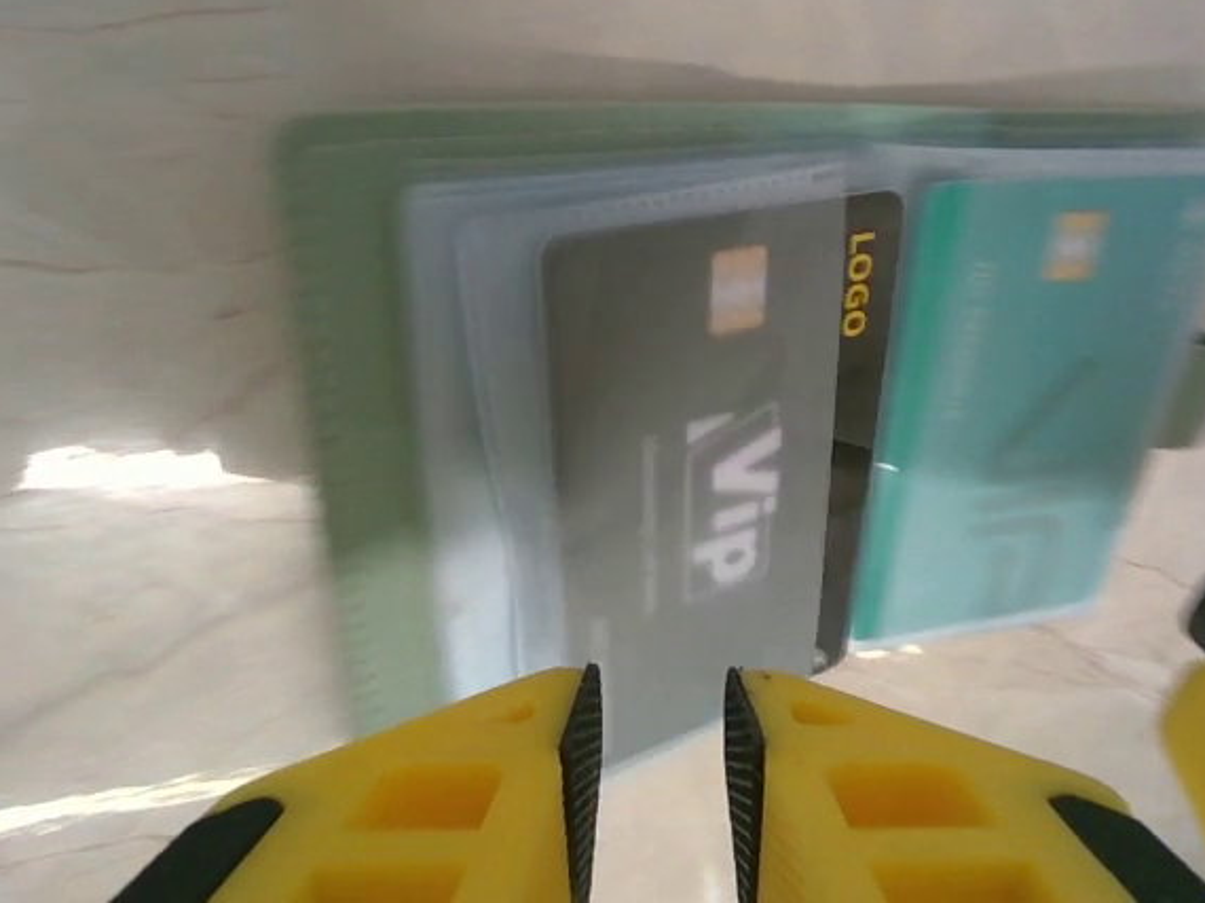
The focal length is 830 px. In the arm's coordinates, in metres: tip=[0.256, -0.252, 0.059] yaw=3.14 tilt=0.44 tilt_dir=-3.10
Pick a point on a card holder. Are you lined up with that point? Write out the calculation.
Card holder: pixel (341, 415)
Spot straight below the gripper: (562, 550)
Gap right in the image ~ -0.026 m
Gap up in the image ~ 0.023 m
Image right, in the arm's axes = (cos(yaw), sin(yaw)) = (cos(3.14), sin(3.14)) = (-1.000, 0.002)
Image up, in the arm's axes = (-sin(yaw), cos(yaw)) = (-0.002, -1.000)
Move = gap right * image right + gap up * image up = -0.026 * (-1.000, 0.002) + 0.023 * (-0.002, -1.000) = (0.026, -0.023) m
Target = tip + move = (0.256, -0.252) + (0.026, -0.023) = (0.282, -0.275) m
Length of the move = sqrt(0.026**2 + (-0.023)**2) = 0.035 m
Lined up (within 0.02 m)? 0.035 >= 0.02, so no
